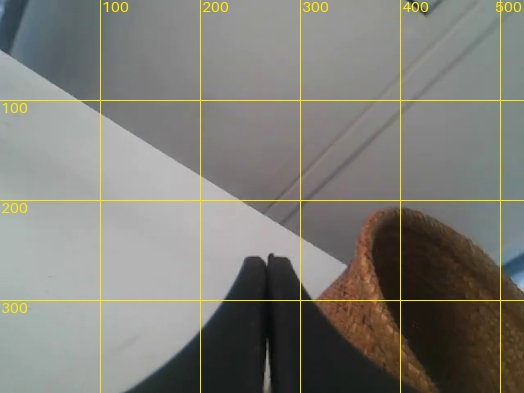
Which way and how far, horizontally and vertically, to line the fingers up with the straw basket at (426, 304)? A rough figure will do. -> right by 20 cm / down by 24 cm
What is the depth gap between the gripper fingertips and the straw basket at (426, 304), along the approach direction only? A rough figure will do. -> 31 cm
